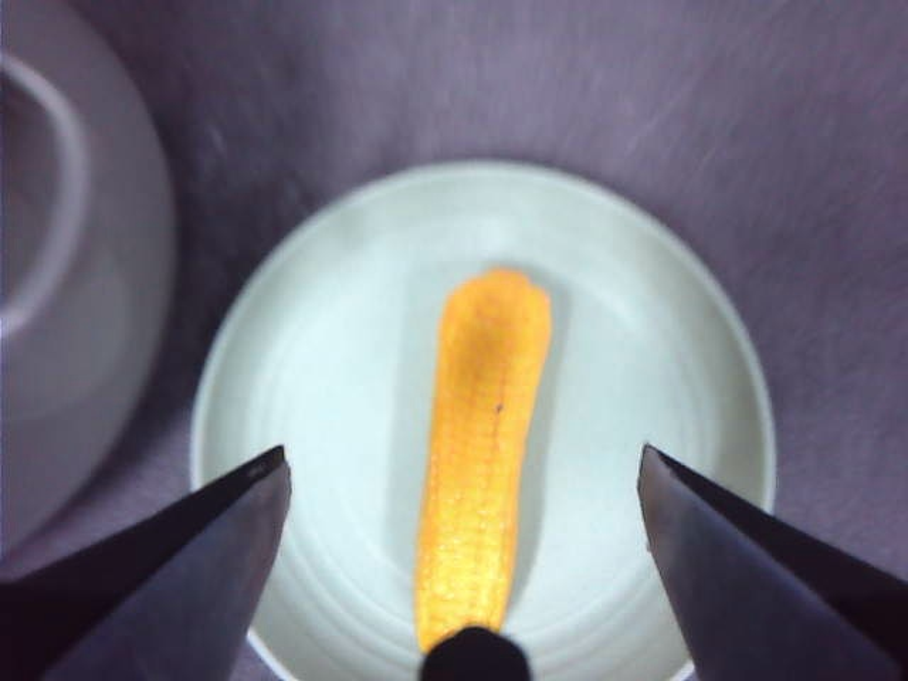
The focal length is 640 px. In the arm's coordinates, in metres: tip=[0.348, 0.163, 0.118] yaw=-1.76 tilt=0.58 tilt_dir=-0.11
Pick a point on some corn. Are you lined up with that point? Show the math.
Corn: at (497, 325)
Where the gripper would land: (474, 466)
Error right in the image ≈ 0.008 m
Error up in the image ≈ 0.047 m
Image right, in the arm's axes = (cos(yaw), sin(yaw)) = (cos(-1.76), sin(-1.76)) = (-0.188, -0.982)
Image up, in the arm's axes = (-sin(yaw), cos(yaw)) = (0.982, -0.188)
Move = error right · image right + error up · image up = 0.008 · (-0.188, -0.982) + 0.047 · (0.982, -0.188) = (0.045, -0.017) m
New position = tip + move = (0.348, 0.163) + (0.045, -0.017) = (0.393, 0.146) m
Distance to move = √(0.045² + (-0.017)²) = 0.048 m
Lined up (within 0.02 m)? 0.048 ≥ 0.02, so no
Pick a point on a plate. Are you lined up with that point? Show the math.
Plate: at (319, 368)
Where the gripper would land: (474, 466)
Error right in the image ≈ -0.061 m
Error up in the image ≈ 0.038 m
Image right, in the arm's axes = (cos(yaw), sin(yaw)) = (cos(-1.76), sin(-1.76)) = (-0.188, -0.982)
Image up, in the arm's axes = (-sin(yaw), cos(yaw)) = (0.982, -0.188)
Move = error right · image right + error up · image up = -0.061 · (-0.188, -0.982) + 0.038 · (0.982, -0.188) = (0.049, 0.053) m
New position = tip + move = (0.348, 0.163) + (0.049, 0.053) = (0.397, 0.216) m
Distance to move = √(0.049² + 0.053²) = 0.072 m
Lined up (within 0.02 m)? 0.072 ≥ 0.02, so no
